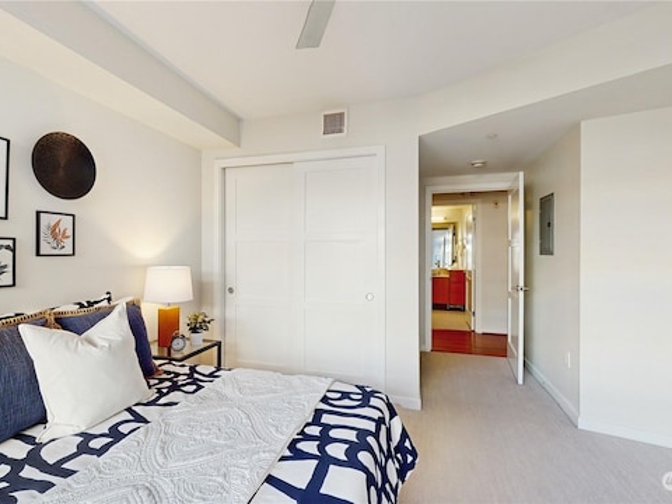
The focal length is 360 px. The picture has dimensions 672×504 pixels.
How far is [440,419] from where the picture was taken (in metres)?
2.85

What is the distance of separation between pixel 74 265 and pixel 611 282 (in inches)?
138

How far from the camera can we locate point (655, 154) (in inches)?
99.2

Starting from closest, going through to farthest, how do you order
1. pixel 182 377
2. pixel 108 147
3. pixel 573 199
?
pixel 182 377 → pixel 108 147 → pixel 573 199

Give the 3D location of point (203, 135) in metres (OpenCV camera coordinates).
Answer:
(-1.12, -0.98, 2.96)

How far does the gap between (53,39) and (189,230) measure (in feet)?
6.07

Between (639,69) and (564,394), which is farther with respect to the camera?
(564,394)

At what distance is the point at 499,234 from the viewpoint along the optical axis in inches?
233

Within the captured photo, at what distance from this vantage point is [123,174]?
8.08ft

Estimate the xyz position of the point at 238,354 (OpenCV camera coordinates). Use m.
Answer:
(-0.96, 1.00, 3.45)

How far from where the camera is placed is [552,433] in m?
2.67

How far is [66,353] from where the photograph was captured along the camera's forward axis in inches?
52.1

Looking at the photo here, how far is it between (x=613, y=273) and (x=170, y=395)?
288 cm

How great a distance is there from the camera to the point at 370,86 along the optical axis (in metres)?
2.74

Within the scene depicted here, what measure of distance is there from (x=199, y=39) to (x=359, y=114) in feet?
4.64

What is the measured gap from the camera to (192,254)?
3308 millimetres

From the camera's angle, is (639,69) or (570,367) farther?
(570,367)

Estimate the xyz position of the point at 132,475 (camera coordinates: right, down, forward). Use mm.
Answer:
(-600, 653, 1017)

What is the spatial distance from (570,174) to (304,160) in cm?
209

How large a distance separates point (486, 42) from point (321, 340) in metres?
2.50

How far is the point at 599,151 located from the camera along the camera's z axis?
265 centimetres

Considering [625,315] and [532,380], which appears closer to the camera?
[625,315]

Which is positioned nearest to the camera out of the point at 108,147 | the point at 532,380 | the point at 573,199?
the point at 108,147
